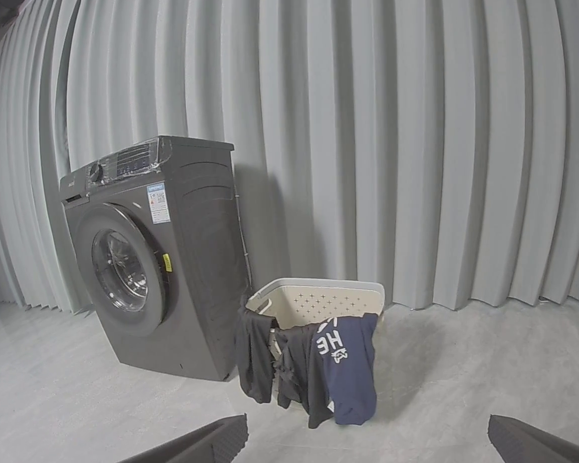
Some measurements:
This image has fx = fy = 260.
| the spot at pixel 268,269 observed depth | 1.344 meters |
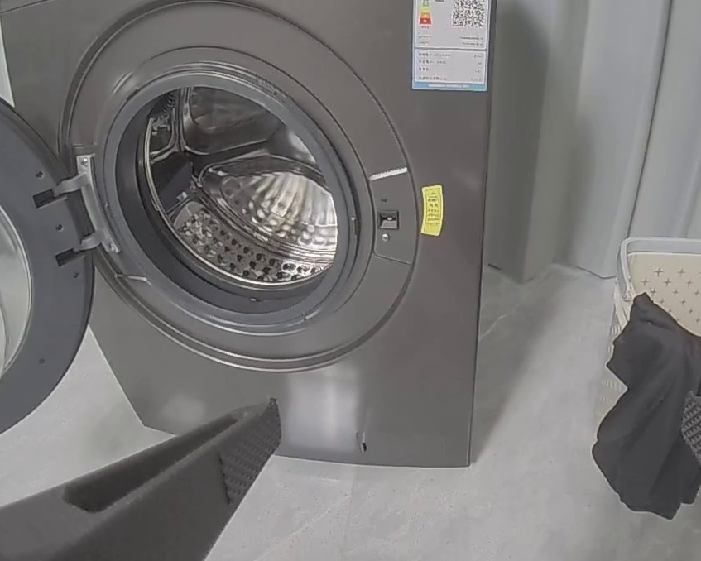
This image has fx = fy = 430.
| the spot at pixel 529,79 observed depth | 0.781 meters |
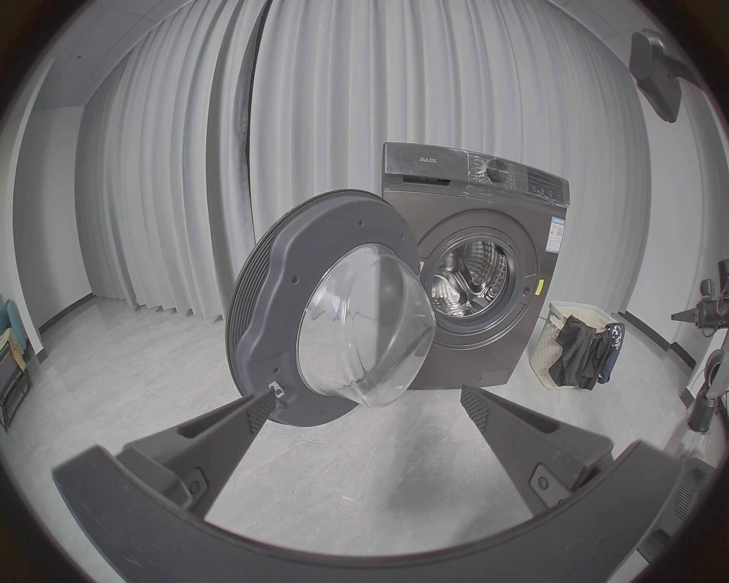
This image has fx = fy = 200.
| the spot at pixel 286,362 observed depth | 0.244 meters |
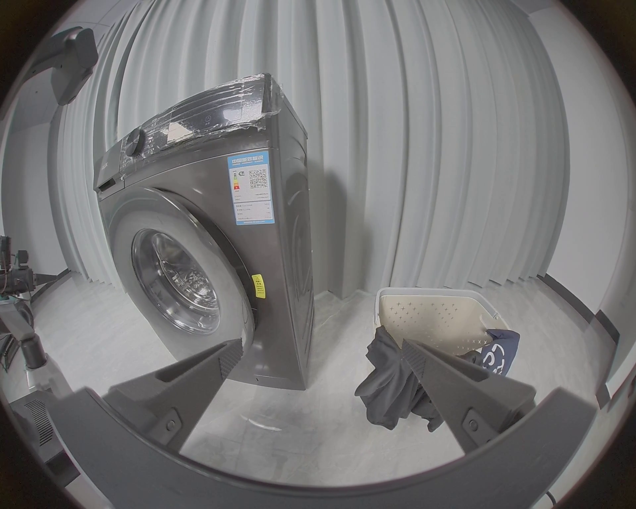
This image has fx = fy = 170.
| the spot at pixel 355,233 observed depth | 0.840 meters |
